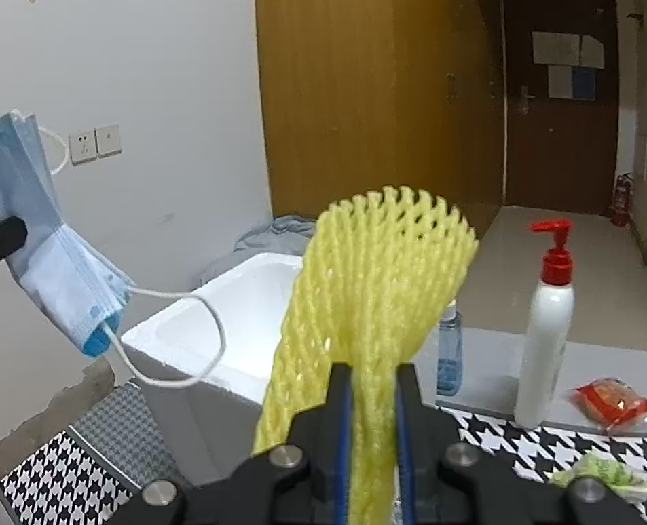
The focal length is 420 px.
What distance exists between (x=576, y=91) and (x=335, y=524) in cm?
389.1

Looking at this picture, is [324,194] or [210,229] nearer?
[210,229]

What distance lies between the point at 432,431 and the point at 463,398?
14.41 inches

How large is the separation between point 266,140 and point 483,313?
132.9cm

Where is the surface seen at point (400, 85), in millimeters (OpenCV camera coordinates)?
(254, -617, 1333)

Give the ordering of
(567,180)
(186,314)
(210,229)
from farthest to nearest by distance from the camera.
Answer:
1. (567,180)
2. (210,229)
3. (186,314)

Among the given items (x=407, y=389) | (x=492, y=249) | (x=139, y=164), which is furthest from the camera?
(x=492, y=249)

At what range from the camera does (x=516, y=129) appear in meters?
3.337

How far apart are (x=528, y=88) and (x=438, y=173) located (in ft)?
7.110

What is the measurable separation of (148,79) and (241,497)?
53.58 inches

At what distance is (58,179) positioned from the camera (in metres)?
0.962

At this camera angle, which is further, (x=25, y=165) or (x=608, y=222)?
(x=608, y=222)

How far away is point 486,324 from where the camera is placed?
1873mm

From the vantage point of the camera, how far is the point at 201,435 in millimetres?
256

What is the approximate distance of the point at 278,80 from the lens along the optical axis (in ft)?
5.035

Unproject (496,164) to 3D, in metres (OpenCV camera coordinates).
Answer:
(1.417, -0.823, 3.168)

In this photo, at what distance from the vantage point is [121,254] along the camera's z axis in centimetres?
118.5

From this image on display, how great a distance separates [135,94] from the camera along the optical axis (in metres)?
1.119

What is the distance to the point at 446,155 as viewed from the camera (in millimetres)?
1887

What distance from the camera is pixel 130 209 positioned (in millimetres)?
1190

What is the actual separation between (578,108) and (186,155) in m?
3.266

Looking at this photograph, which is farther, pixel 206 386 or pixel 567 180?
pixel 567 180

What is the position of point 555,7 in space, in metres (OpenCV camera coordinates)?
(1.937, -2.262, 2.700)
